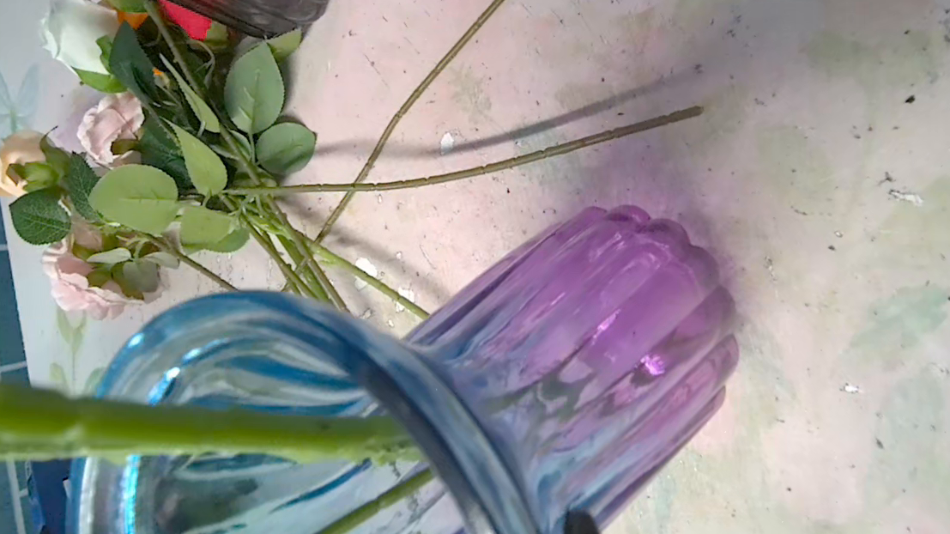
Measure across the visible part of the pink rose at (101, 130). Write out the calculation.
Real size ≈ 4.2 cm
Edges: (76, 130), (139, 130)
Size in the image = 139 − 76 = 63 px
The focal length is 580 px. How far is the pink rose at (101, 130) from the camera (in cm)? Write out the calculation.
Distance = focal length × real size / size in the image = 580 × 4.2 / 63 = 38.7 cm
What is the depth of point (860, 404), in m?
0.248
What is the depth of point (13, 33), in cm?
58.0
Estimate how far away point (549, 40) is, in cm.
30.8
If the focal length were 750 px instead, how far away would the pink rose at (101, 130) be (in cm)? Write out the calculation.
Distance = focal length × real size / size in the image = 750 × 4.2 / 63 = 50.0 cm
